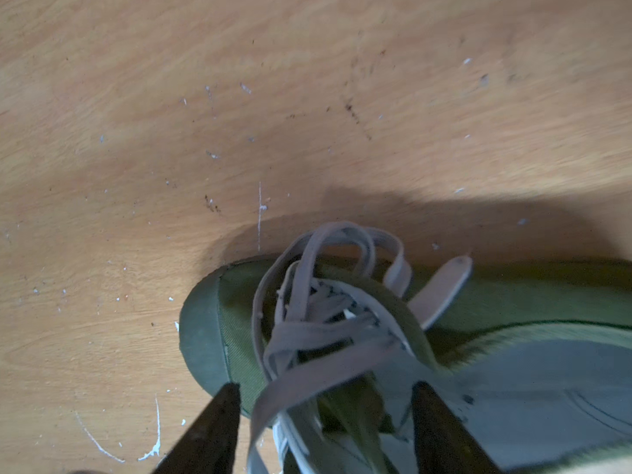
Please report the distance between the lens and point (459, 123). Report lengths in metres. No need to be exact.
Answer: 0.16 metres
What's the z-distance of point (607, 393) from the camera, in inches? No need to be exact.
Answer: 5 inches
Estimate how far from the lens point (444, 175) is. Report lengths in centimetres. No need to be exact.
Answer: 16 centimetres
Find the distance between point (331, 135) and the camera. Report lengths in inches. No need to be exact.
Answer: 7 inches
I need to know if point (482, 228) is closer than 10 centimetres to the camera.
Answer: no
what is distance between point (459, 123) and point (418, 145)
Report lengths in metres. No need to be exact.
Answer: 0.02 metres
